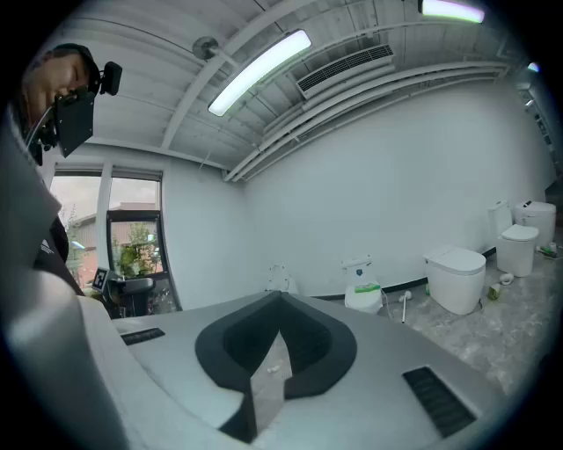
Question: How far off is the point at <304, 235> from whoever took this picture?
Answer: 2716 millimeters

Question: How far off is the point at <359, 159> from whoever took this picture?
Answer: 2088 millimeters

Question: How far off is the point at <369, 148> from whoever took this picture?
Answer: 1975 millimeters

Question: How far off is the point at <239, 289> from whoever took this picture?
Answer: 2628 millimeters

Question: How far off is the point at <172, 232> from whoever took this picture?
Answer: 1975 millimeters

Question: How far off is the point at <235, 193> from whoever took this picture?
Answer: 3316 millimeters

